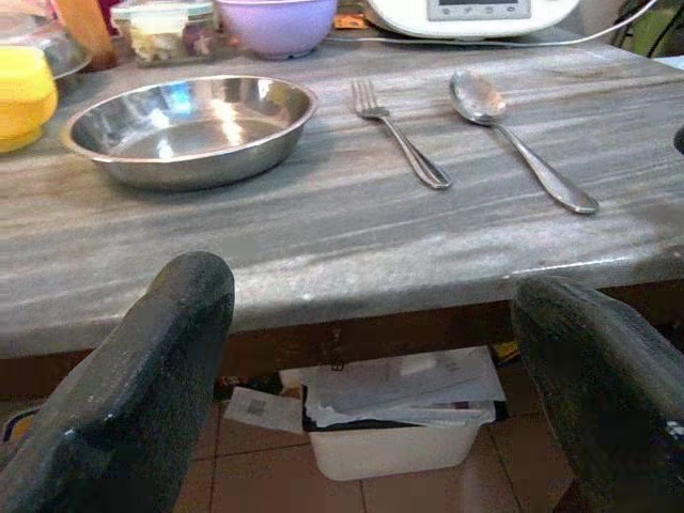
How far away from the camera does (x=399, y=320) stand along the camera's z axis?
20.9 cm

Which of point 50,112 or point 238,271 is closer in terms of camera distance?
point 238,271

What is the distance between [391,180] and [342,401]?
0.466 metres

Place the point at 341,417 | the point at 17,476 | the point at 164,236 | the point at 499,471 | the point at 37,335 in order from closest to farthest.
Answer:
the point at 17,476
the point at 37,335
the point at 164,236
the point at 341,417
the point at 499,471

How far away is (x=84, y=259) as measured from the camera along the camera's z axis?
0.734 ft

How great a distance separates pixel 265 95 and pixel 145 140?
3.78 inches

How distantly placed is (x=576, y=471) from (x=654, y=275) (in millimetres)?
183

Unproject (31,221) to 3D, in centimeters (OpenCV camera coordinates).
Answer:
(-18.3, -1.9, 25.3)

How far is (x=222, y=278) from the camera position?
9.4 centimetres

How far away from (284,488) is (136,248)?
0.724 m

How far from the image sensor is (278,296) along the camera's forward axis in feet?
0.647

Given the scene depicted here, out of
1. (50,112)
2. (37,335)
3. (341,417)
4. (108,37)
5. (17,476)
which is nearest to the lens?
(17,476)

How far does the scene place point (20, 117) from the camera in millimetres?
309

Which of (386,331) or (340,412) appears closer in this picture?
(386,331)

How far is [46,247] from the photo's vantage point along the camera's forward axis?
232 mm

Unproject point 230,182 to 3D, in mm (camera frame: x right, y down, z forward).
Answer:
(-72, -45, 272)

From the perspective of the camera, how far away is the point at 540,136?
33.0 cm

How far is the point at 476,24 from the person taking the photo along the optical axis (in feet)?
1.695

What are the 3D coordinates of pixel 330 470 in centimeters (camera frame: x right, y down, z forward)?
(-2.5, 39.3, 78.5)

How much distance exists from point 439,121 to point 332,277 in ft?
0.684

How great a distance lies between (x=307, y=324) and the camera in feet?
0.664

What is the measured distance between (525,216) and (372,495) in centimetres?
72.4

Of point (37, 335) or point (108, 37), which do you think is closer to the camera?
point (37, 335)
